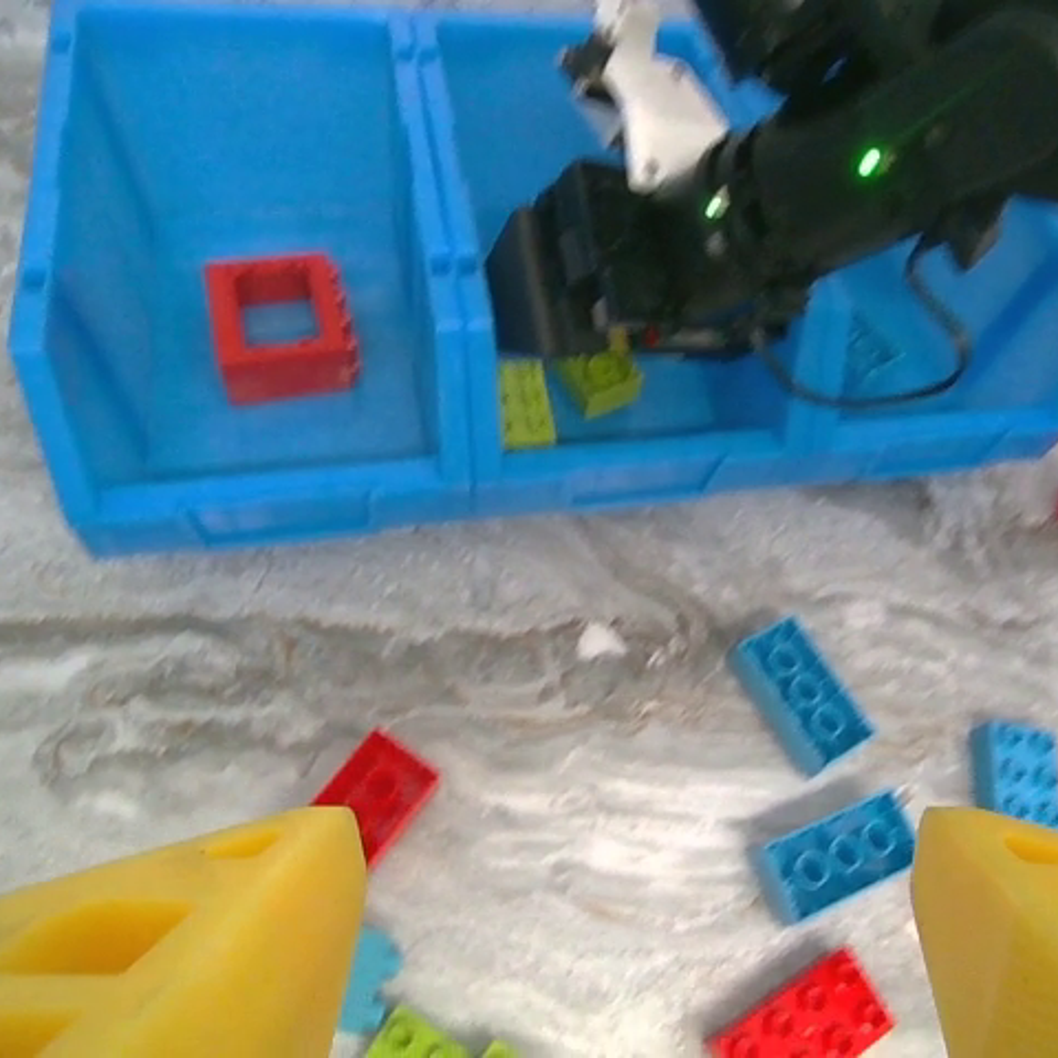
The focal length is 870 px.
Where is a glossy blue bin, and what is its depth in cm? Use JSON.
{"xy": [373, 137], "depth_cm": 44.8}
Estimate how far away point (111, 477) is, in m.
0.340
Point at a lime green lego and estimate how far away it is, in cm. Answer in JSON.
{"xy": [530, 428], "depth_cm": 41.3}
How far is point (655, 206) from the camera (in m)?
0.314
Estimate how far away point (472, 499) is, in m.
0.366
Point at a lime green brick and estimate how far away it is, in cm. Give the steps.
Position in the image: (602, 384)
Opposite edges: (568, 390), (641, 371)
Span in the image = √((641 - 568)² + (390 - 371)²) = 75 px
Physical span ≈ 3.8 cm
Distance from the camera = focal length × physical span / span in the image = 870 × 3.8 / 75 = 44.1 cm
